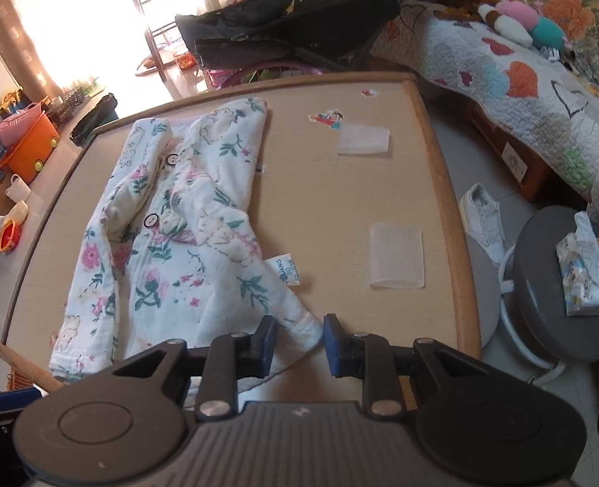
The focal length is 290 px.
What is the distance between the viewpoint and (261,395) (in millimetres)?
151

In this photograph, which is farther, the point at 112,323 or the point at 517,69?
the point at 517,69

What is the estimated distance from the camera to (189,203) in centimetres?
18.1

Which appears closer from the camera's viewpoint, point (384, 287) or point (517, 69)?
point (384, 287)

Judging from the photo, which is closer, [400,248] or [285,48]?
[400,248]

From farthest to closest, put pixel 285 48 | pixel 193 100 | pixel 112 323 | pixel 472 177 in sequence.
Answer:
pixel 472 177 > pixel 285 48 > pixel 193 100 > pixel 112 323

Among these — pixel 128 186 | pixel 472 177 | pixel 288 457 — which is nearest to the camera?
pixel 288 457

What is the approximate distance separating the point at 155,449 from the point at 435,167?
24.6cm

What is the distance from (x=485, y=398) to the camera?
0.173 feet

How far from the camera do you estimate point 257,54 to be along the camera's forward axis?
1.728ft

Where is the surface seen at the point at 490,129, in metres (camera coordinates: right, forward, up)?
(0.629, 0.770, 0.382)

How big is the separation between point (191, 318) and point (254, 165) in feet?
0.442

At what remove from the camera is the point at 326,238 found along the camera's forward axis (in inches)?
7.91

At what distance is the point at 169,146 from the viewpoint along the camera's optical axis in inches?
11.05

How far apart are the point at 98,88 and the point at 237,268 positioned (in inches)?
113.15

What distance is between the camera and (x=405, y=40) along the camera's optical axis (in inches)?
29.08

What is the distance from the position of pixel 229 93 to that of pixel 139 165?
15.3 centimetres

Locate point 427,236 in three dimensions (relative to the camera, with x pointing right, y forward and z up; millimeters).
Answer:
(88, 189, 5)

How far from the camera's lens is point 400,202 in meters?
0.207

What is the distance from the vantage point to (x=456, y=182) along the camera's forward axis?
759 mm

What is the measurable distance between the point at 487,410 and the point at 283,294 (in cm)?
11.1

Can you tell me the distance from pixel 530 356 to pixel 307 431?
0.575 metres

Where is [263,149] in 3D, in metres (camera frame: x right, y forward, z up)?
(-0.034, 0.264, 0.088)
